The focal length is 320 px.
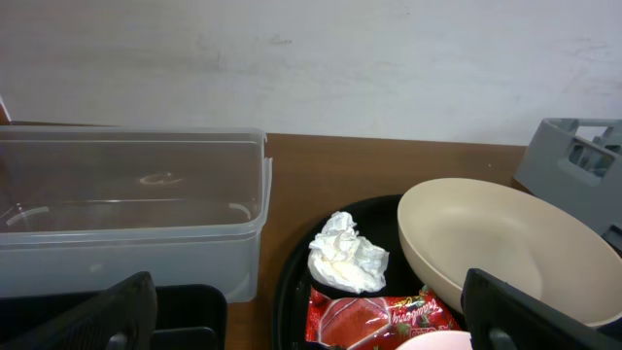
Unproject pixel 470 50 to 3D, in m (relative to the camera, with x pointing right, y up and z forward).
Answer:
(0.280, 0.224, 0.561)

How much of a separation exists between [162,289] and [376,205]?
0.877 feet

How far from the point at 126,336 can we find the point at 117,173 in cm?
35.4

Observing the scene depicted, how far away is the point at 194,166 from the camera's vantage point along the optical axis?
0.386 metres

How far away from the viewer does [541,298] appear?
30.7cm

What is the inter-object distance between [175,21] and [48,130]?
28.3 centimetres

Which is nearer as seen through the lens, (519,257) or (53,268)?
(53,268)

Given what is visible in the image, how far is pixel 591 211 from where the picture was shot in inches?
15.52

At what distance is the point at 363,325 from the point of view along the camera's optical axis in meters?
0.236

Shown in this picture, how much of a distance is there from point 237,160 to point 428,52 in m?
0.399

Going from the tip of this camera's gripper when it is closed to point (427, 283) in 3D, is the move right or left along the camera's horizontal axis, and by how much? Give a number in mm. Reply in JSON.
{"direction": "right", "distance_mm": 99}

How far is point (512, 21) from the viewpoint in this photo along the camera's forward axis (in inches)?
21.24

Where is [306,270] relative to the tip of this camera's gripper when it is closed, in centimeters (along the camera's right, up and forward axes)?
(-0.7, -6.2, 22.3)

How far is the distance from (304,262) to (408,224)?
0.399 feet

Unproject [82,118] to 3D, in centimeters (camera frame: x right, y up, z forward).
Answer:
(-45.2, 11.1, 60.7)

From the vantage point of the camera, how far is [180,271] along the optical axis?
24.0 centimetres

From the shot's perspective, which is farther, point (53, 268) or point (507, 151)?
point (507, 151)

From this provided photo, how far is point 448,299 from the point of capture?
0.839 feet

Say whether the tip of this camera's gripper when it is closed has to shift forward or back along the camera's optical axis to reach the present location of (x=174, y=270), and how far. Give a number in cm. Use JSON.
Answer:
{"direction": "forward", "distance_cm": 14.3}

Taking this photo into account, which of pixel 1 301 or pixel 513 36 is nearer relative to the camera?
pixel 1 301

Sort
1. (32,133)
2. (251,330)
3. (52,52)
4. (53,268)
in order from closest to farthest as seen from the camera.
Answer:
(53,268) → (251,330) → (32,133) → (52,52)

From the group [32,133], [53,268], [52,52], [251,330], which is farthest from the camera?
[52,52]

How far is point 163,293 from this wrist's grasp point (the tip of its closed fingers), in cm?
19.4

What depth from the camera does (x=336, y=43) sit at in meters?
0.550

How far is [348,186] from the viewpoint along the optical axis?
47.7 cm

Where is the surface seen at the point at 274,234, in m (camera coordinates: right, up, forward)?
(-0.047, -0.070, 0.374)
